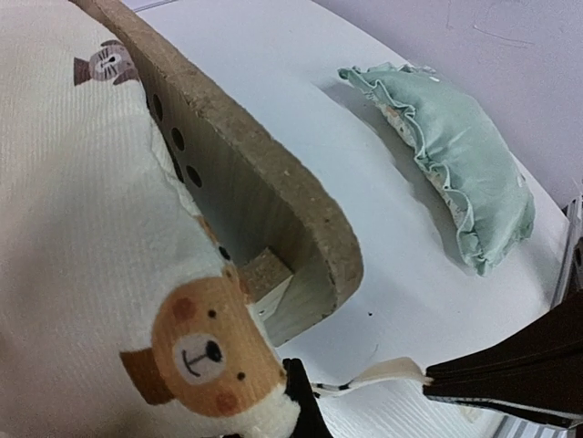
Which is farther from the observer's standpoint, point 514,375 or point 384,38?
point 384,38

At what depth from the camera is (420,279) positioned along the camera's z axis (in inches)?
9.55

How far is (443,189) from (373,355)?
15.7 cm

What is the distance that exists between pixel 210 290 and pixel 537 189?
0.492 m

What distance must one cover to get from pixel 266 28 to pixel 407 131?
27.3 centimetres

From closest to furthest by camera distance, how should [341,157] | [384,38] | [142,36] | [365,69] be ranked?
[142,36], [341,157], [365,69], [384,38]

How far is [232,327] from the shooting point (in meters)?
0.056

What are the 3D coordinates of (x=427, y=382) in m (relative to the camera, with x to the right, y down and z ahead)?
(0.063, 0.073, 0.111)

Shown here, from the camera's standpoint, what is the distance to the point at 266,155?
0.085m

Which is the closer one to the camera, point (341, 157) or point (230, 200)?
point (230, 200)

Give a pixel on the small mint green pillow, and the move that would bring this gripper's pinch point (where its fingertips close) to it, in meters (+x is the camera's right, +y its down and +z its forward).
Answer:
[455,164], offset (0.163, -0.099, 0.165)

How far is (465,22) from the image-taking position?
350 millimetres

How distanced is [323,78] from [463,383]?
35.5cm

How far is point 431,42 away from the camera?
0.414 meters

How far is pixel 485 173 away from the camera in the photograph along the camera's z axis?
0.250 metres

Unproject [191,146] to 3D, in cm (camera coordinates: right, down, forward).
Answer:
(-3.4, -2.5, 11.0)

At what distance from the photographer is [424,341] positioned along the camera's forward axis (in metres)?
0.216

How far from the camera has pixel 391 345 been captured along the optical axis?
211 millimetres
